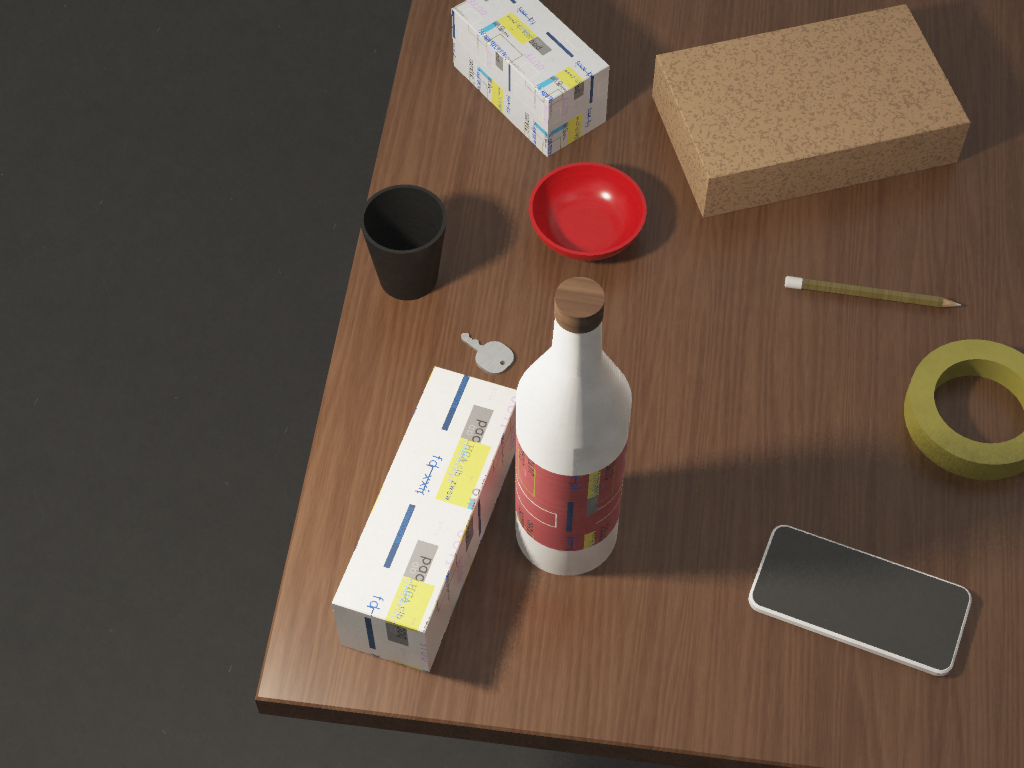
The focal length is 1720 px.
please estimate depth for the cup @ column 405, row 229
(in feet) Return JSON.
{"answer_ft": 4.6}
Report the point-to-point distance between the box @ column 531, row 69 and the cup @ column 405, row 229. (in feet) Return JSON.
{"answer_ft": 0.6}
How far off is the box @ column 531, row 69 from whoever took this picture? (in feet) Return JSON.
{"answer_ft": 4.7}
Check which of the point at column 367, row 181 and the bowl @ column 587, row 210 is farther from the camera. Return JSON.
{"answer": "point at column 367, row 181"}
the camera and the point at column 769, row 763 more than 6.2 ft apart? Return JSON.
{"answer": false}
